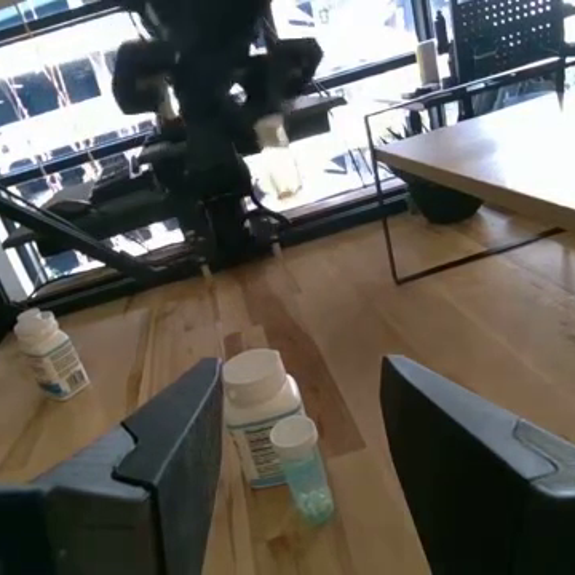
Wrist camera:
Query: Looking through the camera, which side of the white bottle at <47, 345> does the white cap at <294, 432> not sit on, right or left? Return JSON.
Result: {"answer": "left"}
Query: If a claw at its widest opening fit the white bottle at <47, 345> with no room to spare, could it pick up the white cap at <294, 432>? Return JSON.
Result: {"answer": "yes"}
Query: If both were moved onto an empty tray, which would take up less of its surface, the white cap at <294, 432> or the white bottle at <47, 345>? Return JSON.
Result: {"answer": "the white cap"}
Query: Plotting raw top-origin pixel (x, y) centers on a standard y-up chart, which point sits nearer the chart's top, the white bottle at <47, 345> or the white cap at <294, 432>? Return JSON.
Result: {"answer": "the white cap"}
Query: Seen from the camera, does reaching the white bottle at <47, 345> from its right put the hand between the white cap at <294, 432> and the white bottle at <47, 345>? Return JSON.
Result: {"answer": "yes"}
